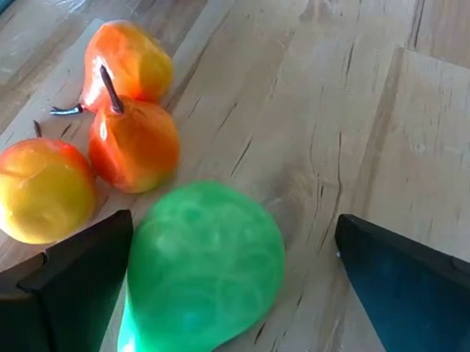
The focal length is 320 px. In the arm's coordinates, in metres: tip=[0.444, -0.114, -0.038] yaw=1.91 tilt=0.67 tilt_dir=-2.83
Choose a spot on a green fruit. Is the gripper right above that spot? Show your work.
Green fruit: at (201, 262)
Where the gripper would land: (234, 233)
Gap right in the picture ≈ -0.011 m
Gap up in the picture ≈ -0.011 m
Picture right, in the arm's axes = (cos(yaw), sin(yaw)) = (cos(1.91), sin(1.91)) = (-0.333, 0.943)
Picture up, in the arm's axes = (-sin(yaw), cos(yaw)) = (-0.943, -0.333)
Move = gap right * picture right + gap up * picture up = -0.011 * (-0.333, 0.943) + (-0.011) * (-0.943, -0.333) = (0.014, -0.007) m
Target = tip + move = (0.444, -0.114) + (0.014, -0.007) = (0.458, -0.121) m
Distance to move = sqrt(0.014^2 + (-0.007)^2) = 0.016 m
Lined up (within 0.02 m)? 0.016 < 0.02, so yes
